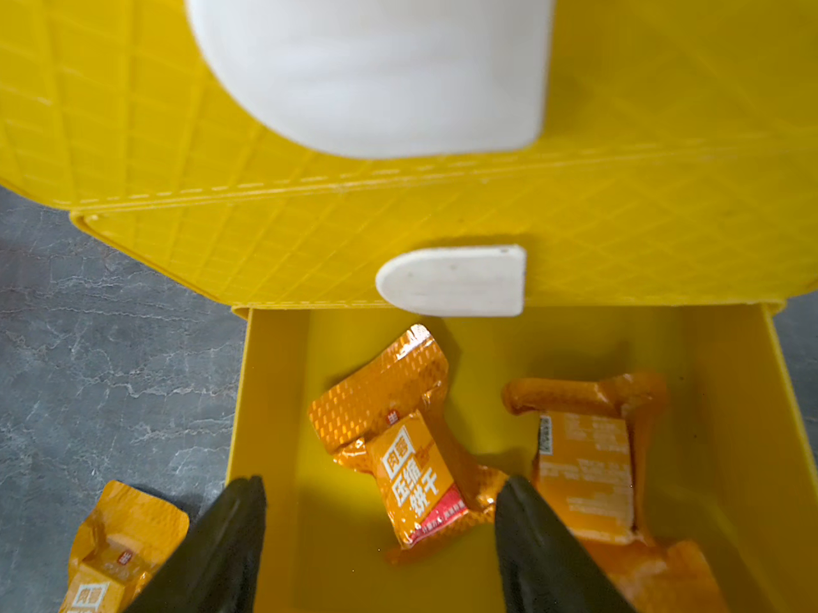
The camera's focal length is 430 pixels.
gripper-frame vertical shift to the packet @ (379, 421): 6.8 cm down.
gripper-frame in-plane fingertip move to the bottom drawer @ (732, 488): 12.8 cm right, 5.2 cm down.
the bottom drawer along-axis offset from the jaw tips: 4.2 cm.
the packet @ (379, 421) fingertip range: 10.8 cm.
